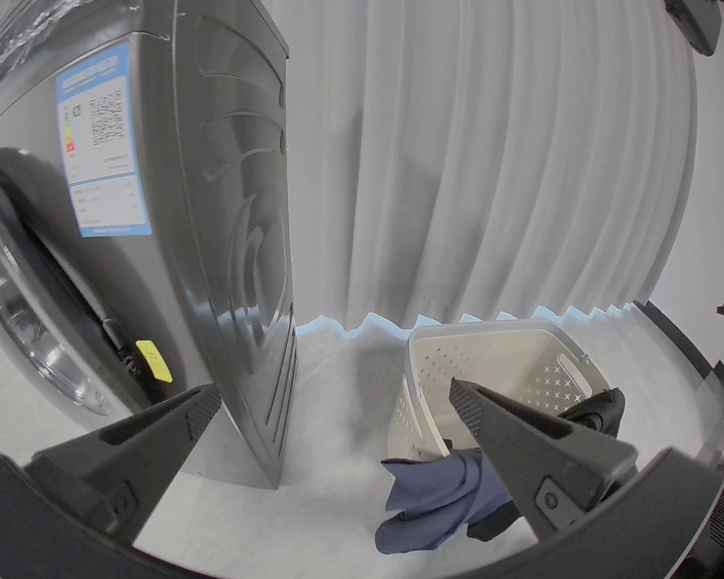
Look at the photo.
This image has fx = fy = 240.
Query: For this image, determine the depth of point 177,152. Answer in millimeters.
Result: Somewhere near 106 millimeters.
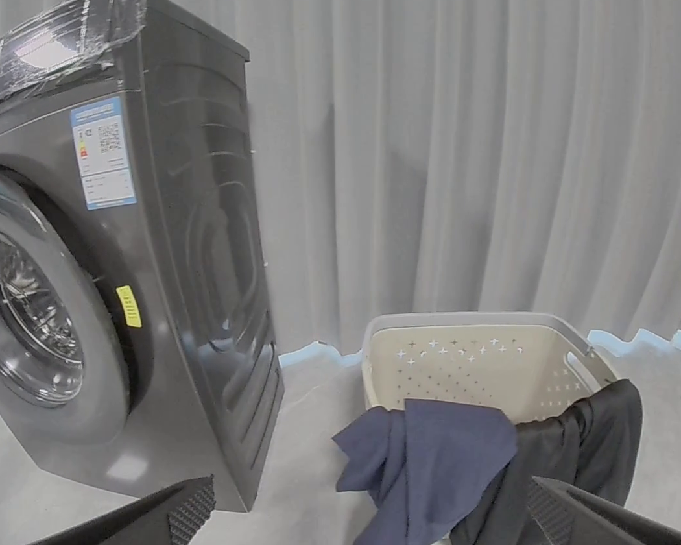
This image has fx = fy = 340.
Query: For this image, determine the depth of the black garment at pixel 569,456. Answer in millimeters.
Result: Somewhere near 349 millimeters.
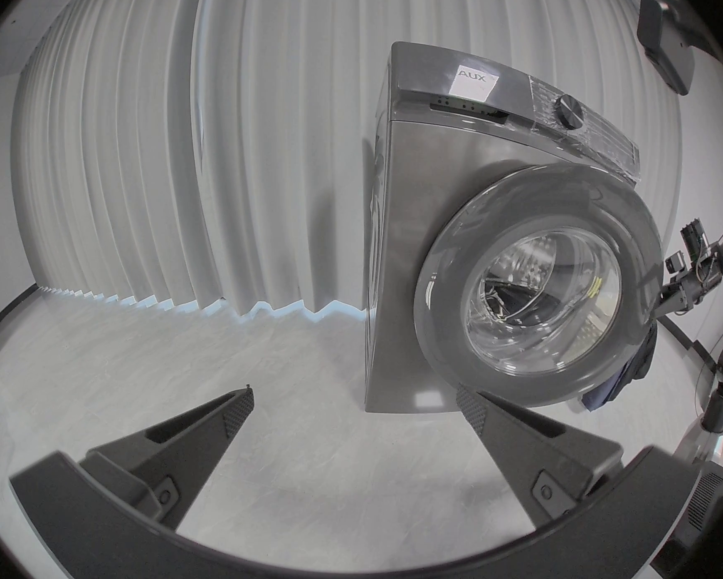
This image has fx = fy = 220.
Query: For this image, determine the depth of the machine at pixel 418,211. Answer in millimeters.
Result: Somewhere near 311 millimeters.
